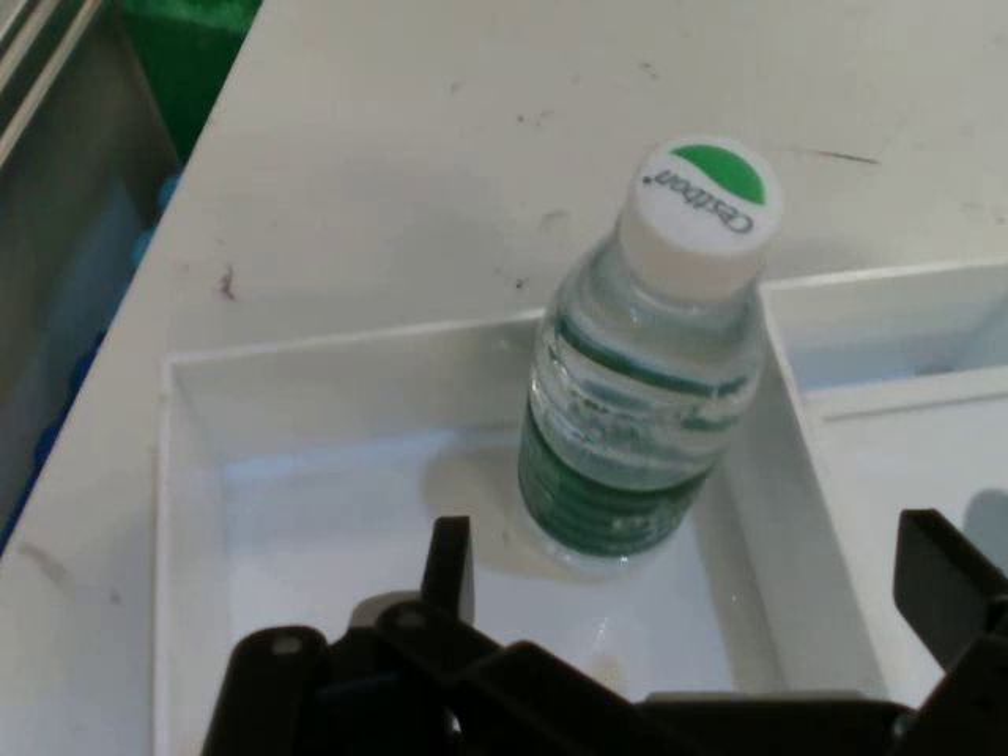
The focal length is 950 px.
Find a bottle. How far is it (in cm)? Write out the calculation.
Pixel: (638, 427)
Opposite edges: (556, 291), (751, 402)
Apparent span = √((751 − 556)² + (402 − 291)²) = 224 px
True span ≈ 5.9 cm
Distance from the camera = focal length × true span / apparent span = 950 × 5.9 / 224 = 25.0 cm
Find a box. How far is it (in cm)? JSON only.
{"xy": [189, 520], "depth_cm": 29.4}
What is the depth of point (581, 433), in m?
0.250
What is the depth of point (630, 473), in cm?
25.7
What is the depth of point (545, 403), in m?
0.260
